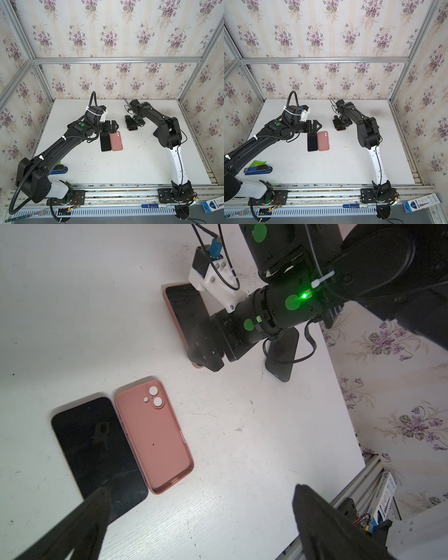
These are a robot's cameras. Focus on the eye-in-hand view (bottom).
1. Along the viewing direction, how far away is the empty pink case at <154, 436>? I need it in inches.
11.0 inches
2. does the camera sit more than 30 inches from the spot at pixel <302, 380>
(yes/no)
no
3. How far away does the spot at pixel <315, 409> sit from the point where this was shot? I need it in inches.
20.6 inches
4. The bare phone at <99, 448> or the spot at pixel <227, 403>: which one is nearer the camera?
the bare phone at <99, 448>
